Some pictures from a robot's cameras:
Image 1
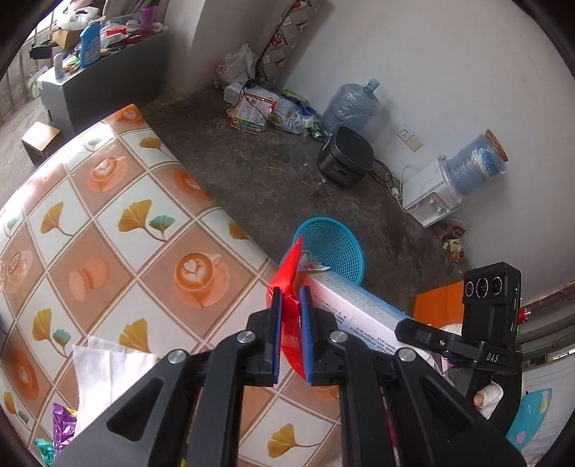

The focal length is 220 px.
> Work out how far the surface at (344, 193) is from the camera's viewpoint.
Maybe 108.7 cm.
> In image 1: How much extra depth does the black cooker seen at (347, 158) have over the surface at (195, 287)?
That's about 69.0 cm.
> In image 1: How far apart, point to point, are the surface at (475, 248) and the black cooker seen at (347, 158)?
About 145.5 cm.
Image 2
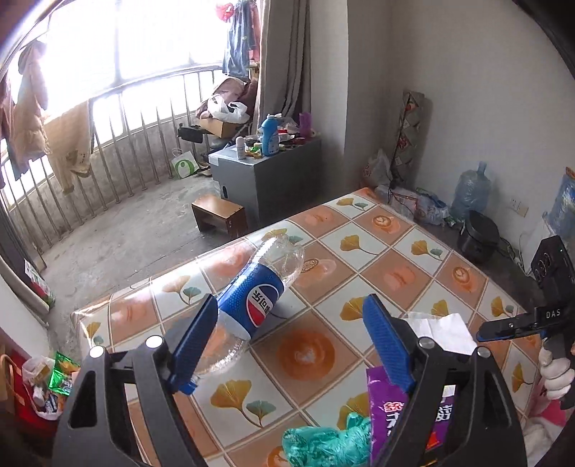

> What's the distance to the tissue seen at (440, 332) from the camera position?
The depth is 22.2 cm.
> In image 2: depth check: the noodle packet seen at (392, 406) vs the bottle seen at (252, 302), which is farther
The bottle lies farther out.
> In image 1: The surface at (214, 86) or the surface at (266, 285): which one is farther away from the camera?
the surface at (214, 86)
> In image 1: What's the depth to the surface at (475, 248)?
Roughly 135.6 cm.
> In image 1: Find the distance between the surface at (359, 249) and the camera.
It's about 69.0 cm away.
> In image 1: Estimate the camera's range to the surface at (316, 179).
Approximately 104.2 cm.
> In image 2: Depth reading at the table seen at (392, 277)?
That's 31.9 cm.
